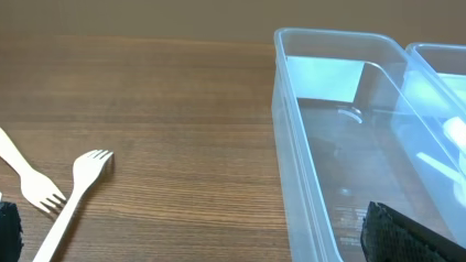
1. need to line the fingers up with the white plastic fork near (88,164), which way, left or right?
The white plastic fork near (88,164)? left.
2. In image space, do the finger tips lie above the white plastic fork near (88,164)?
No.
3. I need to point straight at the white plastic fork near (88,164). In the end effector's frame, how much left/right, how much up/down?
Move the gripper 9.8 centimetres left and 13.4 centimetres down.
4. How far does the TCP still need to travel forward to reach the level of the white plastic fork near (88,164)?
Approx. 19.9 centimetres.
